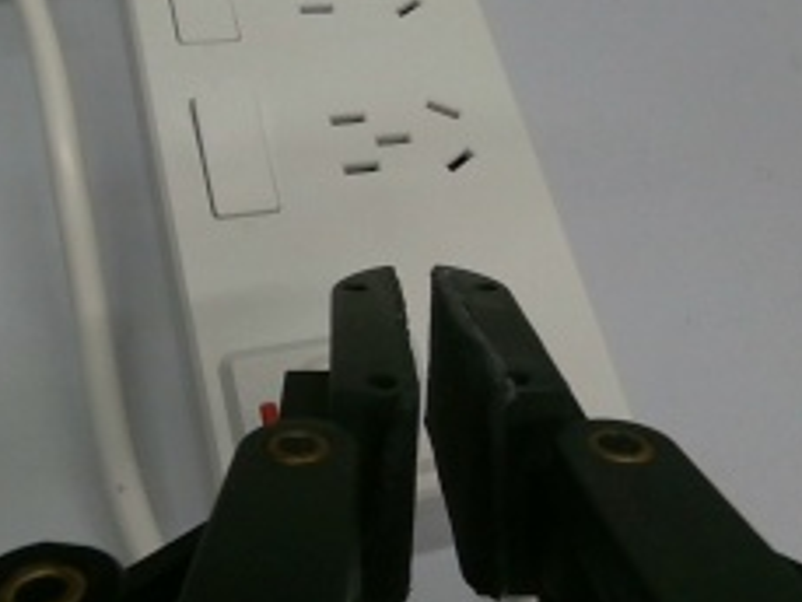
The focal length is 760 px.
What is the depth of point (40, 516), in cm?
14.9
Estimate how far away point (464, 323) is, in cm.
9.1
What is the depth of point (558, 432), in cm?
7.7
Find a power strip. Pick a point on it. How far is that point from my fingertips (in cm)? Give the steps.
Where the fingertips would meet: at (430, 369), depth ≈ 11.2 cm
Power strip: at (341, 141), depth ≈ 16.7 cm
Forward = object depth - fingertip depth = 16.7 - 11.2 = 5.5 cm
Right of the fingertips ≈ -1.4 cm
Down from the fingertips ≈ -4.7 cm
Straight-line distance = √(forward² + right² + down²) = √(5.5² + (-1.4)² + (-4.7)²) = 7.4 cm
